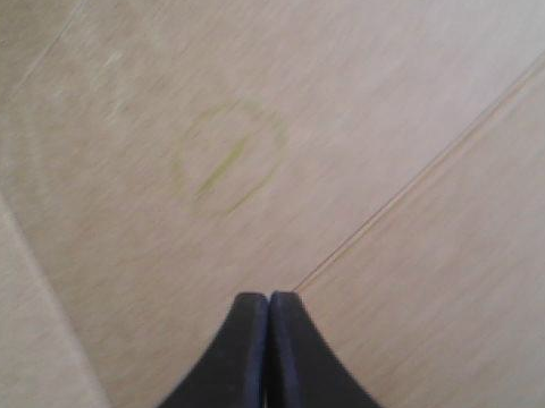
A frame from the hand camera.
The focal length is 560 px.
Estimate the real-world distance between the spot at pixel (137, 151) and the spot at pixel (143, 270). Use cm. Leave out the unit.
6.5
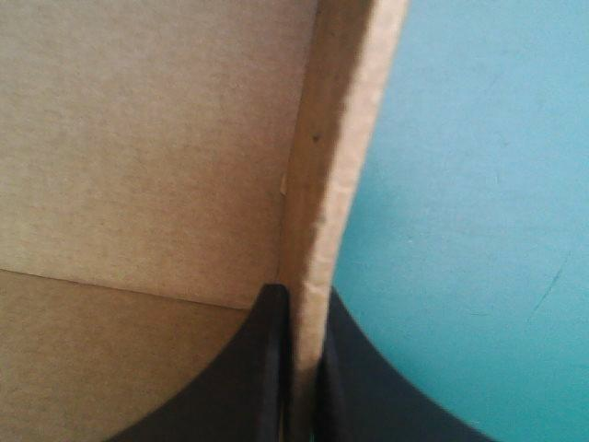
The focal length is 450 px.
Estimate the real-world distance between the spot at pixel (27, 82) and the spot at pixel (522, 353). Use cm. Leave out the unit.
24.6
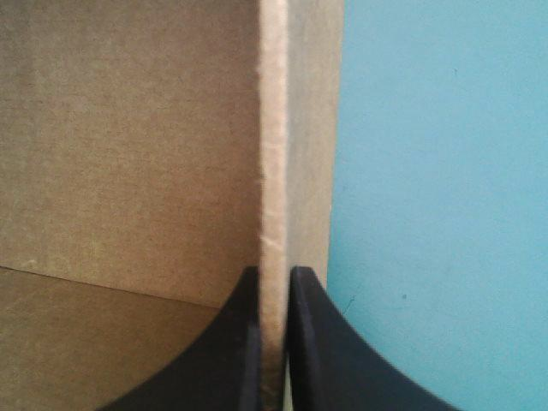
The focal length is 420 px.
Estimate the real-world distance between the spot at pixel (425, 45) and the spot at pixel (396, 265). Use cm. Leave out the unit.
16.3
